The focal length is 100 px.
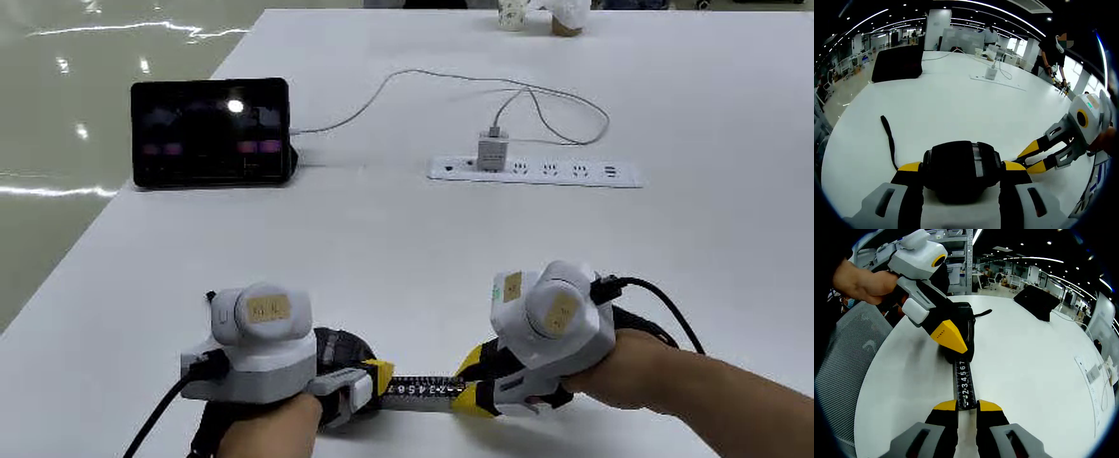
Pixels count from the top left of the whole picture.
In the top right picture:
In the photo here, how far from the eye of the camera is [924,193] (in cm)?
11.0

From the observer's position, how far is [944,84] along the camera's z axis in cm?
33.9

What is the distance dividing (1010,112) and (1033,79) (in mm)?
830

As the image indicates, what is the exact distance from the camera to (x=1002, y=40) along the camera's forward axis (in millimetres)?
4499

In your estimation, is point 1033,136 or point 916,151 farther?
point 1033,136

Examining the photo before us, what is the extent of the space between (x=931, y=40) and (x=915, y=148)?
550.2 centimetres

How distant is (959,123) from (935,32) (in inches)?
216.54

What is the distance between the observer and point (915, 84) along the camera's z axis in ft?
1.027

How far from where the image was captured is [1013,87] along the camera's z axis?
450 millimetres

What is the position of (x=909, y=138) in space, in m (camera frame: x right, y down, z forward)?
(-0.108, 0.043, 0.174)

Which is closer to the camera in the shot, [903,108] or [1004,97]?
[903,108]

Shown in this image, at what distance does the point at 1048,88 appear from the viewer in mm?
728

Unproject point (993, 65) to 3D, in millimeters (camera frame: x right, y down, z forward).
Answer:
(136, -236, 406)

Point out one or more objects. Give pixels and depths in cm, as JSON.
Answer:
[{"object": "tape measure", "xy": [960, 167], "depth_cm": 7.5}]

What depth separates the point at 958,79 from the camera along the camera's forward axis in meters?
0.383

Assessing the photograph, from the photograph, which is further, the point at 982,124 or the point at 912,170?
the point at 982,124

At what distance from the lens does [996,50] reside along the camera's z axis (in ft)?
2.439

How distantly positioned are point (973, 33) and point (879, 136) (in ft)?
4.152
